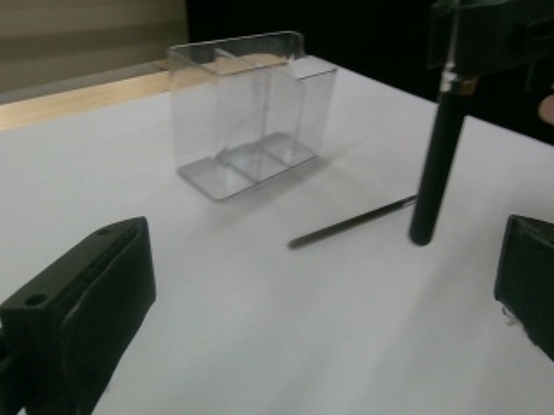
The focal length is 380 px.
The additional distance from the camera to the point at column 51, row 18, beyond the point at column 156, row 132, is 90.8 cm.
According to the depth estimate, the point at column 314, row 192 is 31.7 cm from the camera.
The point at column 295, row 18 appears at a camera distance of 102.8 cm.
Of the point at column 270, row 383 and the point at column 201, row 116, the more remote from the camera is the point at column 201, row 116.
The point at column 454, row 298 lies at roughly 24.4 cm from the camera.
